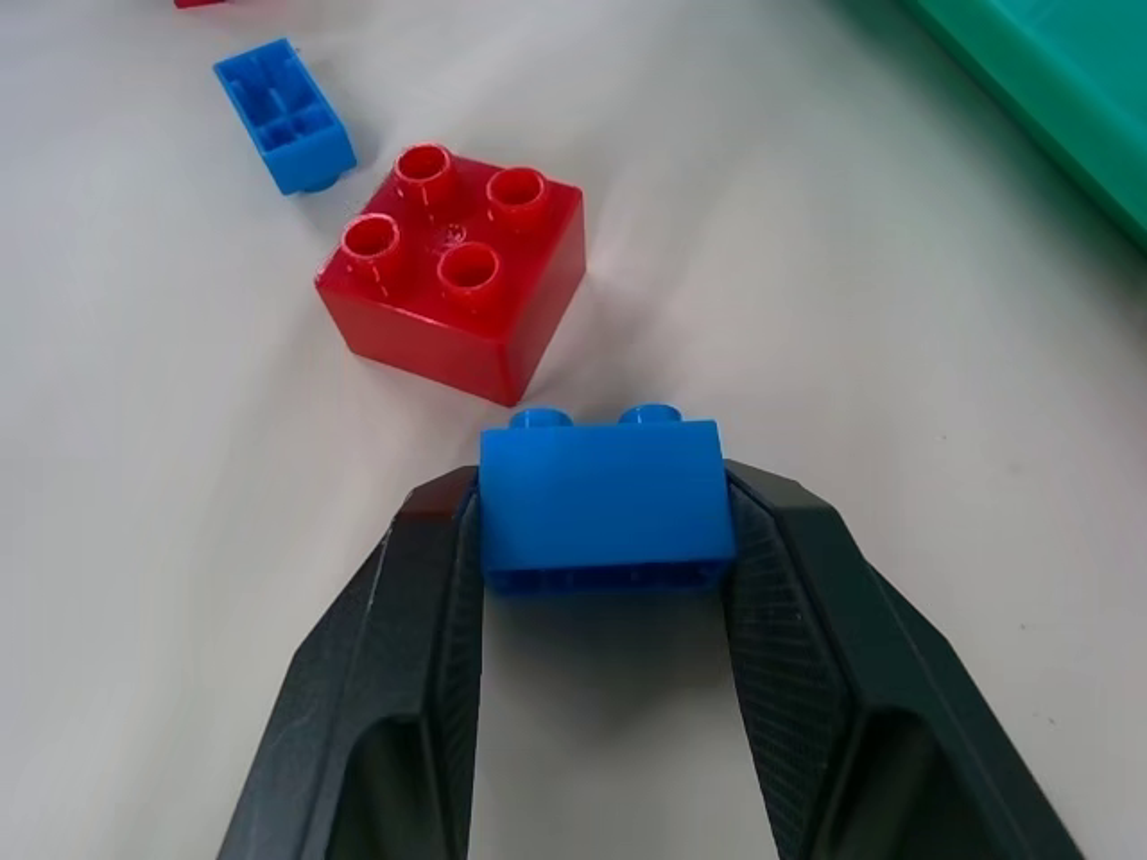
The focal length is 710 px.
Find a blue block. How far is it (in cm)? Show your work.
Position in the image: (606, 495)
Opposite edges: (481, 503), (728, 495)
Size in the image = √((728 - 481)² + (503 - 495)²) = 247 px
Physical size ≈ 3.0 cm
Distance = focal length × physical size / size in the image = 710 × 3.0 / 247 = 8.6 cm
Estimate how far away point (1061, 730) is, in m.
0.088
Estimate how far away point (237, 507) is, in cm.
11.1
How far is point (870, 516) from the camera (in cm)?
10.1
